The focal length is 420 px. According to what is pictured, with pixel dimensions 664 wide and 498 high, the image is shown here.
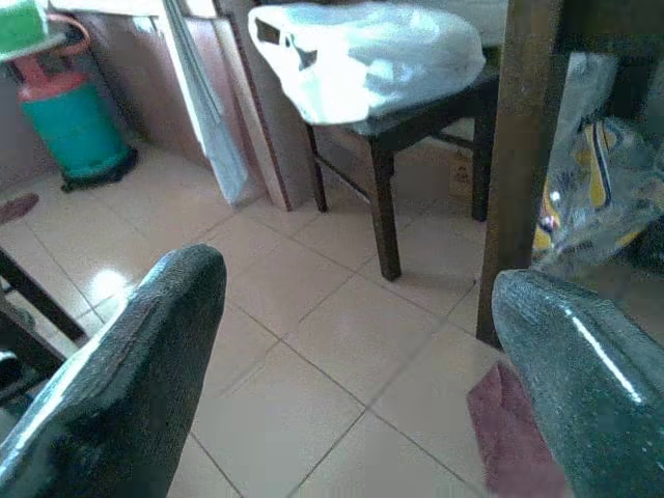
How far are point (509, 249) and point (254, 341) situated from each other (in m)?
0.608

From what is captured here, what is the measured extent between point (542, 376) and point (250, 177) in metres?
1.408

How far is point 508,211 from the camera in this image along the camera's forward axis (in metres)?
0.660

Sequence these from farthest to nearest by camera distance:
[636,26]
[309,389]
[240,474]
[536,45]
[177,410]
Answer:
[309,389]
[240,474]
[536,45]
[636,26]
[177,410]

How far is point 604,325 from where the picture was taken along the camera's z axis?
0.223 feet

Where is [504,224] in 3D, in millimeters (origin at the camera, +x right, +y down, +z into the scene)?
(273, -38, 680)

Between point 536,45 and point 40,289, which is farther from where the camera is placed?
point 40,289

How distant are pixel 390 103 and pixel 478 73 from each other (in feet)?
0.738

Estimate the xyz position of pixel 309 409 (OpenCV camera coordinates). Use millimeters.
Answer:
(-52, 328, 860)

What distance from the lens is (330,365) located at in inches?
36.37

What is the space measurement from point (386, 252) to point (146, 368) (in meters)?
0.960

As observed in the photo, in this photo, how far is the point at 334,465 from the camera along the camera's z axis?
30.59 inches

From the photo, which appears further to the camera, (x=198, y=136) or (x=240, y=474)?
(x=198, y=136)

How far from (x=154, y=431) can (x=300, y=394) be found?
34.20 inches

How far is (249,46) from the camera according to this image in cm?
105.9

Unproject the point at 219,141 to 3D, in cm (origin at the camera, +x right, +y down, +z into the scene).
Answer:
(-35.7, -32.9, 130.1)

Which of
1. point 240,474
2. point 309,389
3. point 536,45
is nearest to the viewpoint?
point 536,45

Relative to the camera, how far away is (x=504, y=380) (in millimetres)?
833

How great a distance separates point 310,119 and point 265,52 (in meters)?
0.201

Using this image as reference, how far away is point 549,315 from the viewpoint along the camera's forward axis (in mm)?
78

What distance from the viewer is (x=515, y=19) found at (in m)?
0.491

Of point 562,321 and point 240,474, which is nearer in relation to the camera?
point 562,321

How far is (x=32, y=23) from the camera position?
1478mm
